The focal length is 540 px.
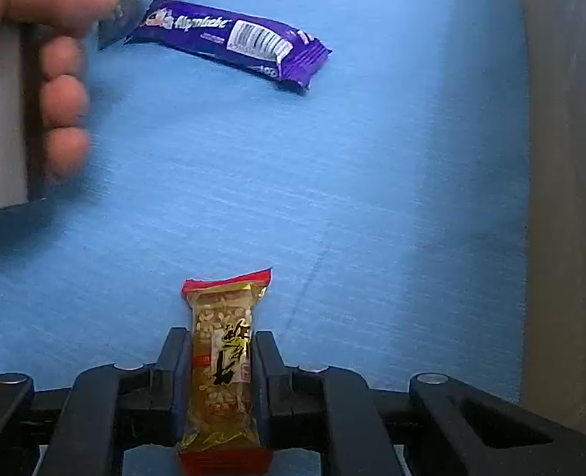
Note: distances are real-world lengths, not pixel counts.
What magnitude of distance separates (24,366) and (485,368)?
0.521 ft

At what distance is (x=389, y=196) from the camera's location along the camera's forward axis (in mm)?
211

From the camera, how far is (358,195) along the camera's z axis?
0.695ft

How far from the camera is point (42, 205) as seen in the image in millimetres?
214

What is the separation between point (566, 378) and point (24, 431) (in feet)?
0.401

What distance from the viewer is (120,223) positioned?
8.15 inches

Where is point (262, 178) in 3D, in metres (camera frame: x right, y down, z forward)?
(-0.012, -0.024, 0.218)

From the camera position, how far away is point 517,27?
28.4 cm

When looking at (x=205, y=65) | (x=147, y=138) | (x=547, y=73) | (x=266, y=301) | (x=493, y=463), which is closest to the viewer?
(x=493, y=463)

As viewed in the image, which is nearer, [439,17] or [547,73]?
[547,73]

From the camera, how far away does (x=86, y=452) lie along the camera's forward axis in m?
0.065

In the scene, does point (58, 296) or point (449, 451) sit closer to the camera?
point (449, 451)

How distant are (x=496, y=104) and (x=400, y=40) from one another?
67 mm

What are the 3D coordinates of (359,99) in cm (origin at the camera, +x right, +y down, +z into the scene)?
(3.2, -6.4, 24.6)

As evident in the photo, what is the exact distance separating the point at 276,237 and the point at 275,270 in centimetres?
1.4

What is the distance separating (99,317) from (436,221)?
0.427 feet

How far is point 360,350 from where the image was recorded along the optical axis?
0.566ft

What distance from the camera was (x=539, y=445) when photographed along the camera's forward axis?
2.64 inches

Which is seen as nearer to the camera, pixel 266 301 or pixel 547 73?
pixel 266 301

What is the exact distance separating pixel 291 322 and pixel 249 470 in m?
0.063

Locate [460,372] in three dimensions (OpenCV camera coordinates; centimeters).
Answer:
(5.5, 4.4, 16.7)

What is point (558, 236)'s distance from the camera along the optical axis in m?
0.157

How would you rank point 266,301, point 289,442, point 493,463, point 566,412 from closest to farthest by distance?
point 493,463 → point 289,442 → point 566,412 → point 266,301
